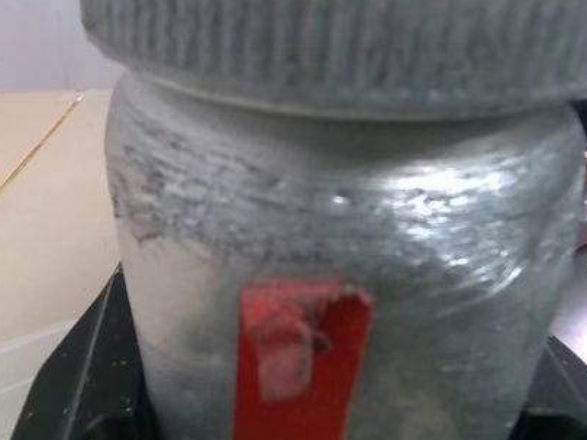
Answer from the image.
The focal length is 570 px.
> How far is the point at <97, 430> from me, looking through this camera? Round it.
About 6 cm.
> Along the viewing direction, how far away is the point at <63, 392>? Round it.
About 6 cm.
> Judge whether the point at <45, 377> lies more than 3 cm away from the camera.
Yes.
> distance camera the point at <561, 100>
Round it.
About 6 cm.
